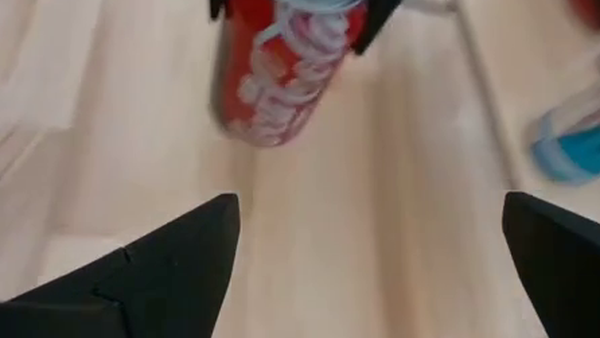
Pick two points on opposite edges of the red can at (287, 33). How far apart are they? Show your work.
Real span ≈ 5.5 cm
Edge pixels: (227, 26), (351, 42)
Span in the image = √((351 - 227)² + (42 - 26)²) = 125 px
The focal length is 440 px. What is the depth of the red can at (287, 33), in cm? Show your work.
Depth = focal length × real span / span in the image = 440 × 5.5 / 125 = 19.4 cm
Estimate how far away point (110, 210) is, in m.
0.307
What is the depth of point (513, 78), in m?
0.319
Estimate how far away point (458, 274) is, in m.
0.400
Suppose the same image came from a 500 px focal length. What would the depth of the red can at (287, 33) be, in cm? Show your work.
Depth = focal length × real span / span in the image = 500 × 5.5 / 125 = 22.0 cm
